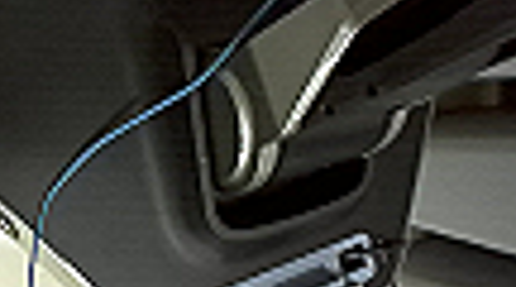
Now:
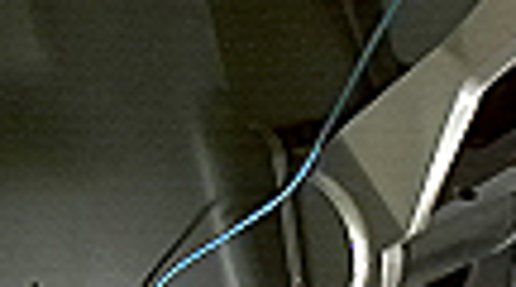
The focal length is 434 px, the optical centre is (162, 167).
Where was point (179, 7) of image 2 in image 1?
out of view
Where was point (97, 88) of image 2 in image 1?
out of view
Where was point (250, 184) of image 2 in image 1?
[166, 76]
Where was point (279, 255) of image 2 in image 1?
[188, 137]
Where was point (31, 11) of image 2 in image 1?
out of view
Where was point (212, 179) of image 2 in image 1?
[135, 73]
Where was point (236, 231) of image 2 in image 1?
[154, 118]
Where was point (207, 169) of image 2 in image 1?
[131, 65]
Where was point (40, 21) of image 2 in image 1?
out of view
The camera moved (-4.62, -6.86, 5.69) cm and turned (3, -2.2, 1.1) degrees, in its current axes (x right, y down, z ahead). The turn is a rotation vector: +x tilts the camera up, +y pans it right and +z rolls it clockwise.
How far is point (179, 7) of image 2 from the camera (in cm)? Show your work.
In image 1: out of view, so can't triangulate
Estimated depth ≈ 32.3 cm
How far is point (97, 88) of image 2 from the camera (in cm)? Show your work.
In image 1: out of view, so can't triangulate
Estimated depth ≈ 29.9 cm
